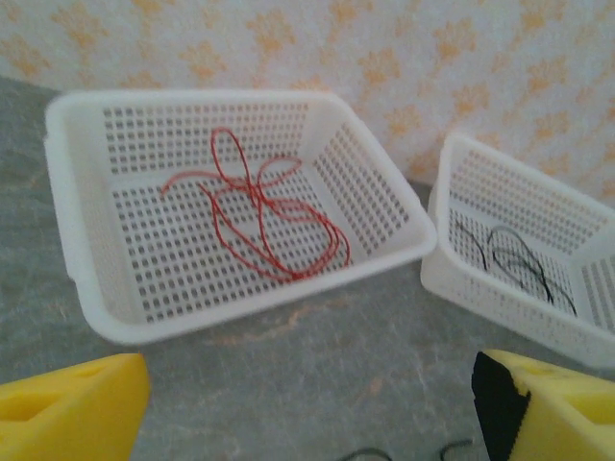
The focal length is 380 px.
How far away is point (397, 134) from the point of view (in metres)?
0.569

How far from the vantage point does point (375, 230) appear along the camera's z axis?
471 mm

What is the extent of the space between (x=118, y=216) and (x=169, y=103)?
5.35 inches

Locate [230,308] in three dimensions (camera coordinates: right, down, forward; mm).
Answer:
(-55, 59, 288)

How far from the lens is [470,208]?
0.620m

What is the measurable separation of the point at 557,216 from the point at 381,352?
0.396 metres

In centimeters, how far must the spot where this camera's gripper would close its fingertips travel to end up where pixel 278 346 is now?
31.3

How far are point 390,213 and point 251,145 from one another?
0.202 metres

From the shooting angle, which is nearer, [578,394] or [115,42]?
[578,394]

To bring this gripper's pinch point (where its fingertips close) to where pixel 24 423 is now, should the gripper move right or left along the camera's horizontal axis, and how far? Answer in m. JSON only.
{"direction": "left", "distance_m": 0.047}

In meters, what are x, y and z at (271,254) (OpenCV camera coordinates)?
(-0.037, 0.027, 0.441)

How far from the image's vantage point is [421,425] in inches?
15.49

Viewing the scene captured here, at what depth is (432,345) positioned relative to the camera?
1.500ft

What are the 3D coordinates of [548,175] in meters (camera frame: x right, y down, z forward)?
(0.417, -0.095, 0.636)

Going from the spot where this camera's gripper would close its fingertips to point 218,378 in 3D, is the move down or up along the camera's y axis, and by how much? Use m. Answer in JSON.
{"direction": "down", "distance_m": 0.105}

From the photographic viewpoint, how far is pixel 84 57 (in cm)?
46.7

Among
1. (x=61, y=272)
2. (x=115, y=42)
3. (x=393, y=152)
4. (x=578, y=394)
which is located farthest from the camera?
(x=393, y=152)

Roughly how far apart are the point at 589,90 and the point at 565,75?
0.166 feet

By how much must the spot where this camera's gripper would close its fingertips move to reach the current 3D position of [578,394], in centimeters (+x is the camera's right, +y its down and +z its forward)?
(5.0, -0.4, -2.4)

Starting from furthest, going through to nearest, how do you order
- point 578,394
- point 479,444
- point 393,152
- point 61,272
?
point 393,152
point 479,444
point 61,272
point 578,394

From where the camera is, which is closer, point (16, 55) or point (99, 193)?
point (99, 193)

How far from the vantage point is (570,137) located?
1.884ft

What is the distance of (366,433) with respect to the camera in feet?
1.217

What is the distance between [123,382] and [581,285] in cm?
70.8

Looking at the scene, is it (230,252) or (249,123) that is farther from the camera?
(249,123)

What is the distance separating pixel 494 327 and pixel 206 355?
1.243 feet

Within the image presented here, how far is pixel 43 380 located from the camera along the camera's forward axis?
76mm
